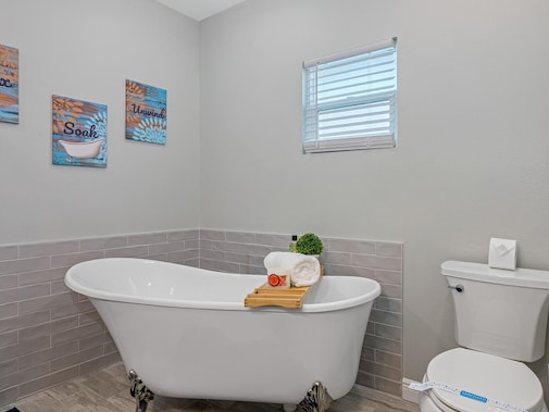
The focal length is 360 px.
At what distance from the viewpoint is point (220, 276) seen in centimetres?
230

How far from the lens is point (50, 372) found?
7.40 feet

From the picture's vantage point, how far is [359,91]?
2.27 meters

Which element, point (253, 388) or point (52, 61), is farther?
point (52, 61)

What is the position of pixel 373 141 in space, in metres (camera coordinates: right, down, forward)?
(0.60, -0.39, 2.17)

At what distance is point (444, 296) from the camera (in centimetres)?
193

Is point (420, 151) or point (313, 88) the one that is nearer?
point (420, 151)

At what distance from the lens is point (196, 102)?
10.2 feet

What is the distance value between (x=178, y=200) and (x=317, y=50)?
1580mm

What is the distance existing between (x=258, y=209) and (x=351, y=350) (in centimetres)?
133

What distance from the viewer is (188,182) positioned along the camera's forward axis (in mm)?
3067

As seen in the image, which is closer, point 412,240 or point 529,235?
point 529,235

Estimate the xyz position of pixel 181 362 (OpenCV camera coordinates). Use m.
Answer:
(-0.44, 0.73, 1.70)

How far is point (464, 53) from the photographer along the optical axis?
1.87 m

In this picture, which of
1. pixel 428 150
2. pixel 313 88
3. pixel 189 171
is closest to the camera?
pixel 428 150

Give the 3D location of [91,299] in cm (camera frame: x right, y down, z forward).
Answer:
(-88, 45, 177)

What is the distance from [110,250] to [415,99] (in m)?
2.22

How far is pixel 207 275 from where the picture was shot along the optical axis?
2.33 meters

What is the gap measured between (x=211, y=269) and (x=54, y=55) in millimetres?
1841

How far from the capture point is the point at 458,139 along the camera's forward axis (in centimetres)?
189

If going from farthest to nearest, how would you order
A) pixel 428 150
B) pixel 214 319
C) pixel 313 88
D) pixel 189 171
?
pixel 189 171
pixel 313 88
pixel 428 150
pixel 214 319

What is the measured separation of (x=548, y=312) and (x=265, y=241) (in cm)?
171

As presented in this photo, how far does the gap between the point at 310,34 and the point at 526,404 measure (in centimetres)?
232
